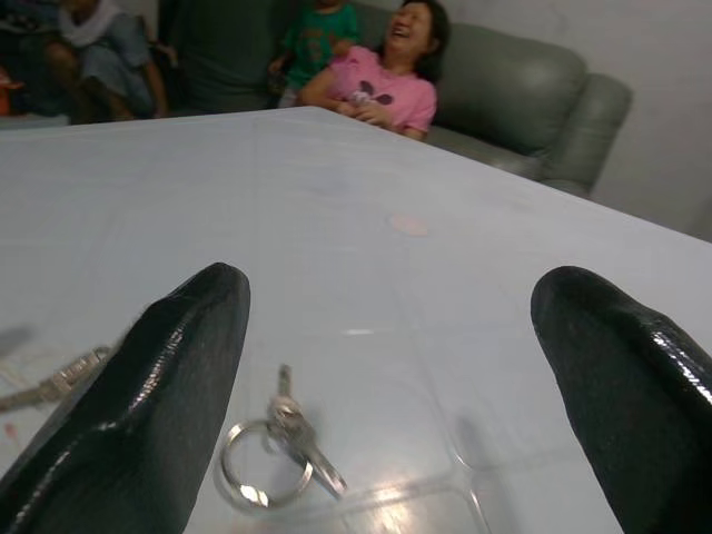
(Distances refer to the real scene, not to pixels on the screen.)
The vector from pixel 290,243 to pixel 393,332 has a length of 12.1 centimetres.
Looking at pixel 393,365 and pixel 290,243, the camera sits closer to pixel 393,365.
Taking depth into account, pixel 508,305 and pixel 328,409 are 19.3 centimetres apart.
